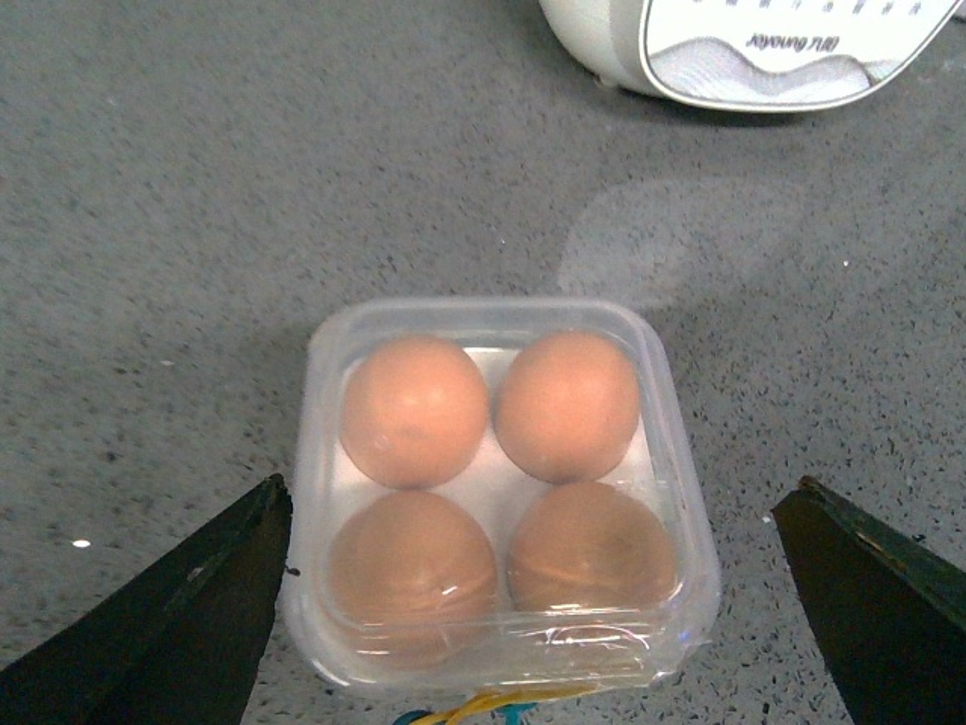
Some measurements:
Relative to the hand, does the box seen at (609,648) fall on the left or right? Right, as far as I can tell.
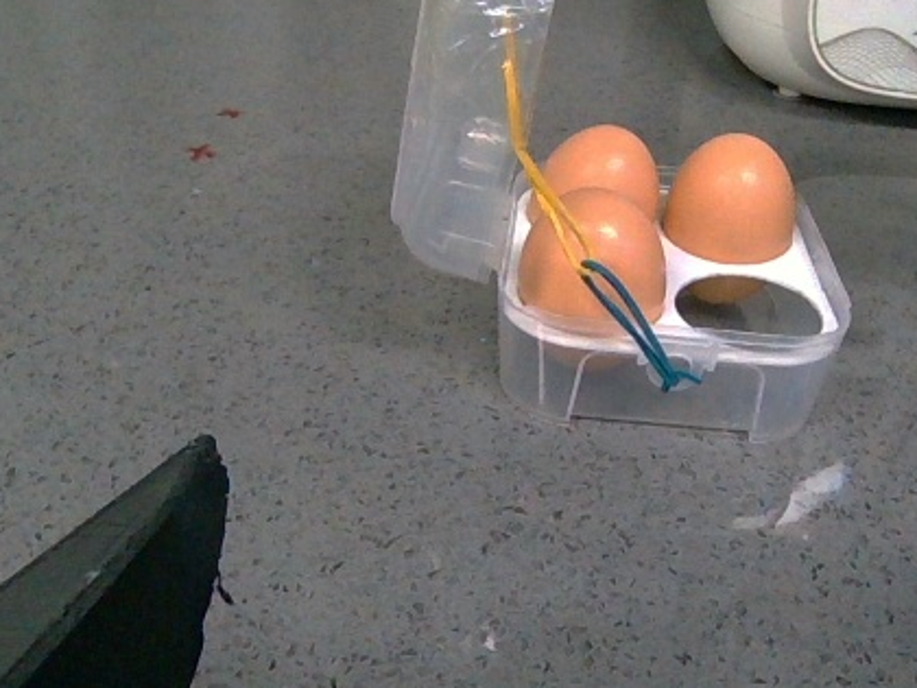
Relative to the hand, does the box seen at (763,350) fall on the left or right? Right, as far as I can tell.
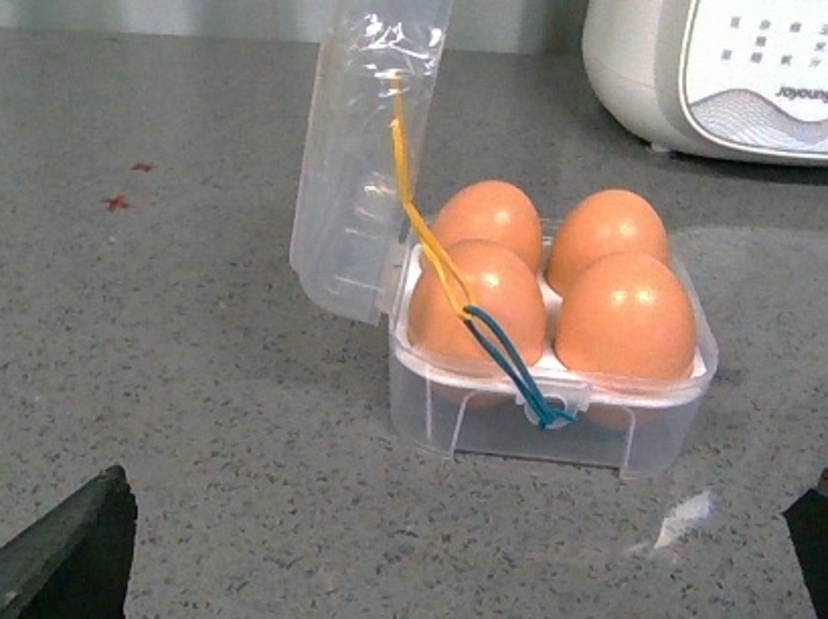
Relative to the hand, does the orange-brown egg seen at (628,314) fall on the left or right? Right, as far as I can tell.
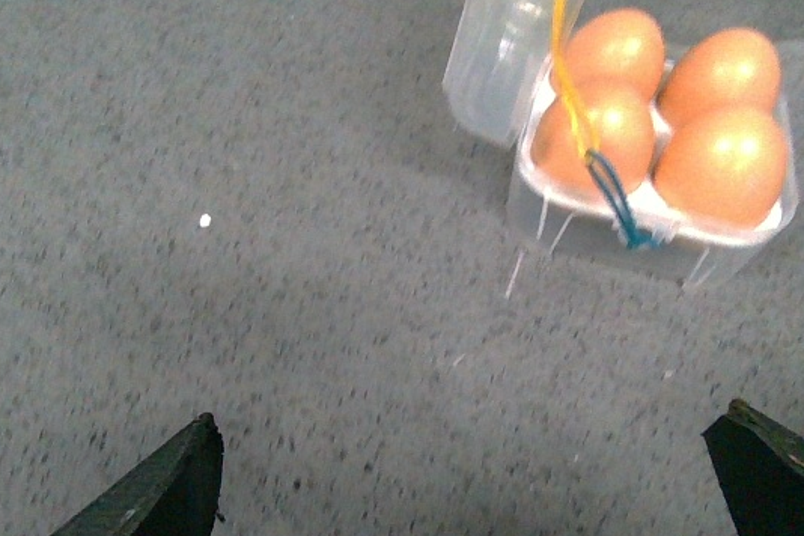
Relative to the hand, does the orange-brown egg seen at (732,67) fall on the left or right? Right, as far as I can tell.
